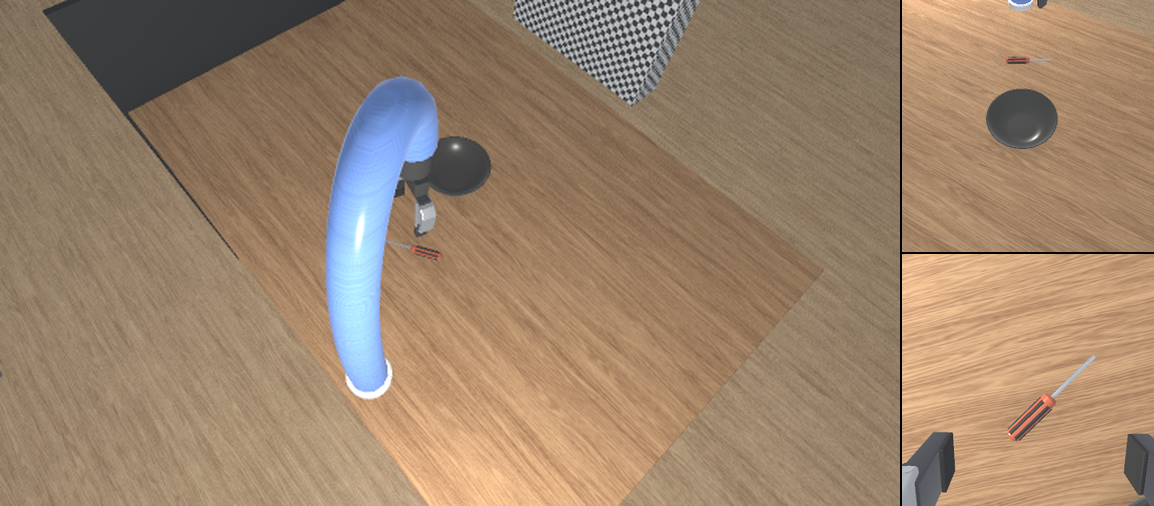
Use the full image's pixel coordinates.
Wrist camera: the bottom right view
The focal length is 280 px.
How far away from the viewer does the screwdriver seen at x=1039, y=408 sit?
Roughly 31.7 centimetres.
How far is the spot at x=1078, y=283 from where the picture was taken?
Looks like 31.9 centimetres.
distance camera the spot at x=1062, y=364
The spot at x=1062, y=364 sits about 33.0 centimetres away.
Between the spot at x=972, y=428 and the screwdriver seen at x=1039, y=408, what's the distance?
Just about 8.9 centimetres.
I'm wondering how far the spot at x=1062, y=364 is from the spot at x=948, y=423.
Estimated: 15.5 centimetres.
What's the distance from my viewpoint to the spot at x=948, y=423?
About 33.8 centimetres from the camera.
